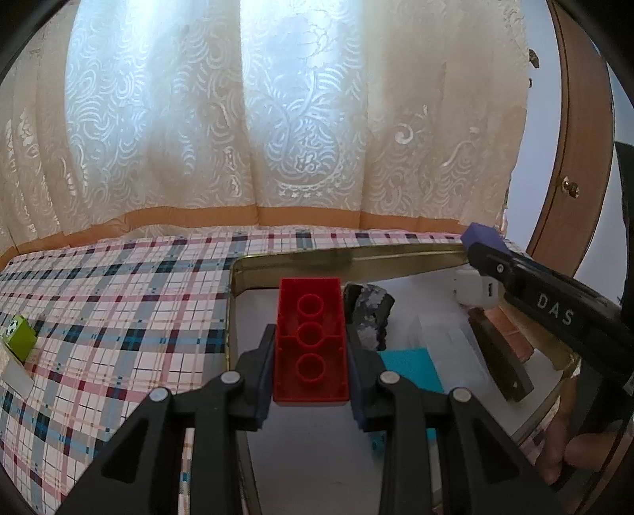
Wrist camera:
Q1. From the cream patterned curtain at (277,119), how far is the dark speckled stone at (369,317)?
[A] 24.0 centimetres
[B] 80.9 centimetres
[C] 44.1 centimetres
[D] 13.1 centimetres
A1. A

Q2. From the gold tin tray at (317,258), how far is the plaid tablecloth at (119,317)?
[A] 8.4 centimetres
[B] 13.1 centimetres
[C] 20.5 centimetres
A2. C

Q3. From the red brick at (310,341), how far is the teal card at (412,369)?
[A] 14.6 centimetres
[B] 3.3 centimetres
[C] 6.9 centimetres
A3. C

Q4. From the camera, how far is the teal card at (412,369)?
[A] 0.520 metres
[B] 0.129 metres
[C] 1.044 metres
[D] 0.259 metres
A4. B

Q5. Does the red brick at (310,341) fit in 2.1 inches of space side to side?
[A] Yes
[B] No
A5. A

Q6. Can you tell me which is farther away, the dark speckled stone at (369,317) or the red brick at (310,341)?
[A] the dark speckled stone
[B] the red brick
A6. A

